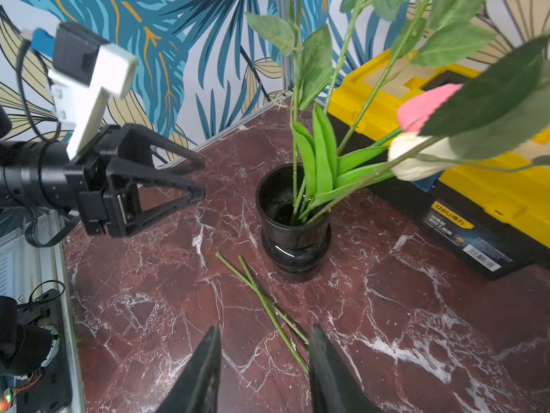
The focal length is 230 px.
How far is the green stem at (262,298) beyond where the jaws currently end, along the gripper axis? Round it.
approx. 21 cm

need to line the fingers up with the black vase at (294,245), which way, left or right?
right

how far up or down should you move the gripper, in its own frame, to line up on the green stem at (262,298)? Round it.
down by 21 cm

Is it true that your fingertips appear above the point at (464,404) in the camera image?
yes

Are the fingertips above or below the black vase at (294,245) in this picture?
below

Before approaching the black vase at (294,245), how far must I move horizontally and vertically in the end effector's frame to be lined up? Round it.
right by 4 cm, then down by 9 cm

